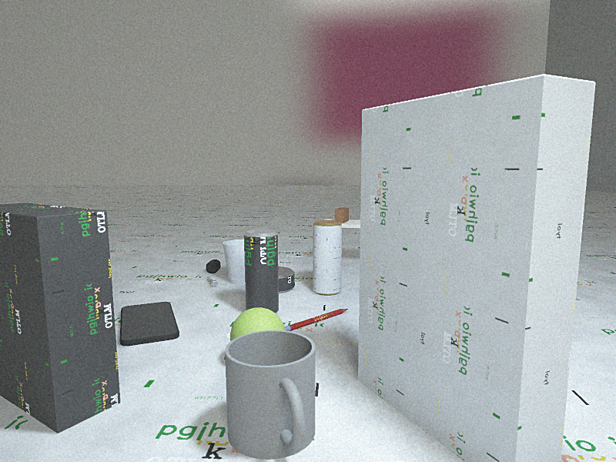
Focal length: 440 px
How far away from the viewer does the surface at x=346, y=202 sit?
A. 281.4 centimeters B. 587.8 centimeters C. 134.7 centimeters D. 1228.0 centimeters
Answer: A
From where this photo was taken, how far away is the can seen at x=327, y=257?
A. 239.6 centimeters B. 137.4 centimeters C. 78.7 centimeters D. 45.1 centimeters
Answer: C
Is the mug seen at x=265, y=393 at less than 90 centimeters from the camera?
A. Yes B. No
Answer: A
Tell me the distance from the camera to the phone seen at x=148, y=323.
A. 64.0 centimeters B. 137.0 centimeters
Answer: A
ok so the pencil seen at x=314, y=319 and the surface at x=212, y=389, which one is further away from the camera in this shot
A. the surface at x=212, y=389 B. the pencil seen at x=314, y=319
Answer: B
Measure the straight-line distance from the surface at x=94, y=282 to the phone seen at x=148, y=323.
A. 25.0 centimeters B. 42.9 centimeters
Answer: A
what depth is the surface at x=94, y=282 at
A. 40.8 centimeters B. 89.5 centimeters C. 196.4 centimeters
Answer: A
